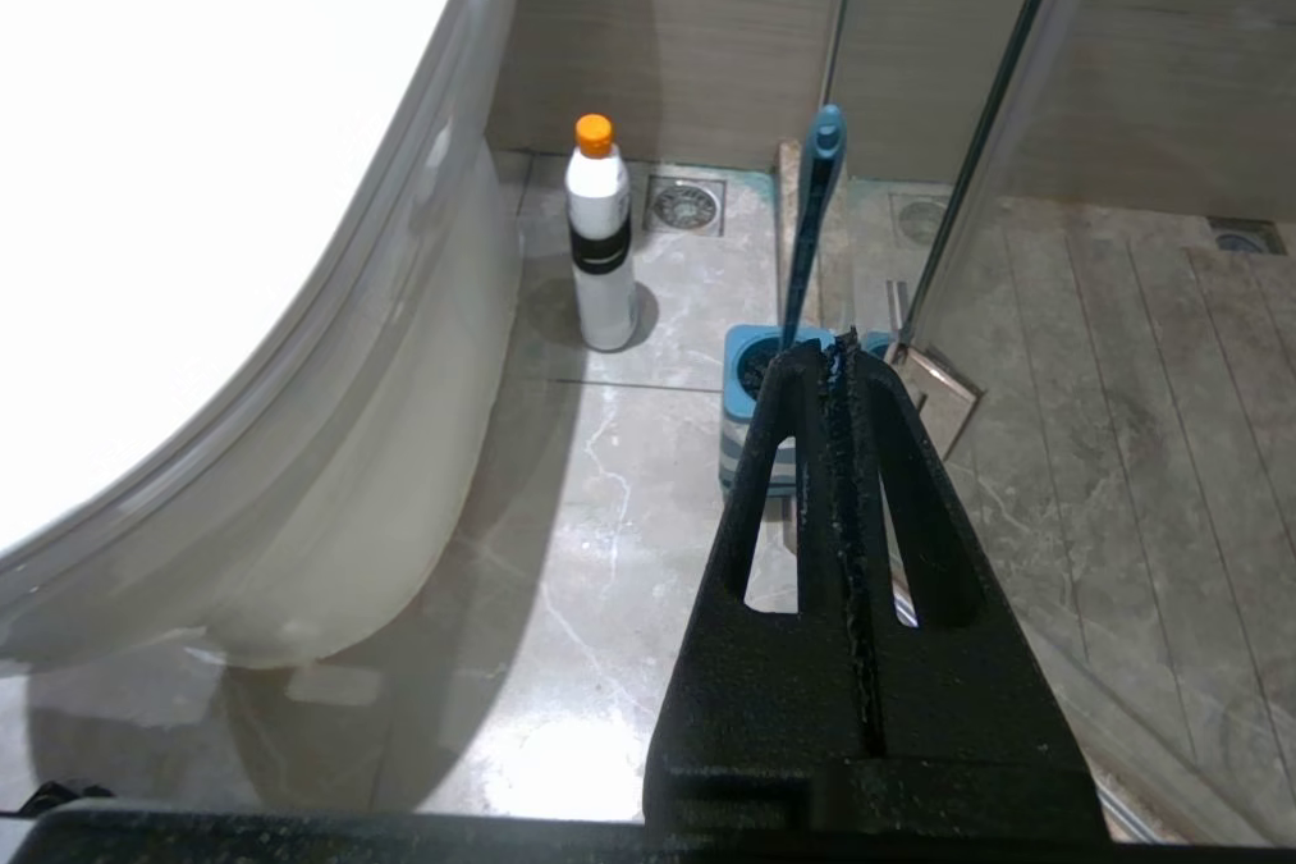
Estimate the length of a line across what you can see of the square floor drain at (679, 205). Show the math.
Physical size ≈ 9.4 cm
Endpoints: (647, 203), (723, 208)
Size in pixels = √((723 - 647)² + (208 - 203)²) = 76 px
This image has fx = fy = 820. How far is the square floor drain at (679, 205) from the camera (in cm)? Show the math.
Depth = focal length × physical size / size in pixels = 820 × 9.4 / 76 = 101.4 cm
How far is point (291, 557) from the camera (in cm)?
53.2
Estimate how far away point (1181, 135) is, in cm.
33.3
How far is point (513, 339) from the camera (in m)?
0.89
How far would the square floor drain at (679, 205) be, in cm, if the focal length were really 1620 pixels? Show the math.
Depth = focal length × physical size / size in pixels = 1620 × 9.4 / 76 = 200.4 cm
